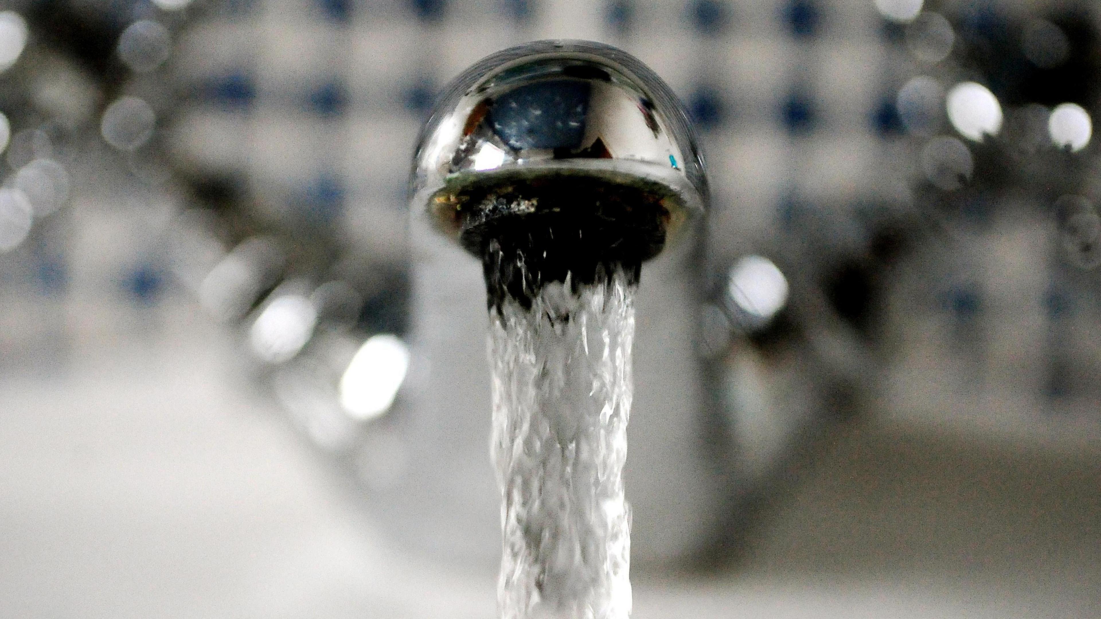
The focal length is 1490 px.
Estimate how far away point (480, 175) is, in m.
0.161
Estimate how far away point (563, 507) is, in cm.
18.7
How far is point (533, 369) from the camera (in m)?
0.182
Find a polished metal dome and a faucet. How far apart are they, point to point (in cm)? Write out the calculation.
Polished metal dome: pixel (556, 133), depth ≈ 15.8 cm
Faucet: pixel (553, 195), depth ≈ 16.2 cm
Gap in the image plane ≈ 0.6 cm
Depth gap = 16.2 − 15.8 = 0.4 cm
Straight-line distance = √(gap in the image plane² + depth gap²) = √(0.6² + 0.4²) = 0.7 cm
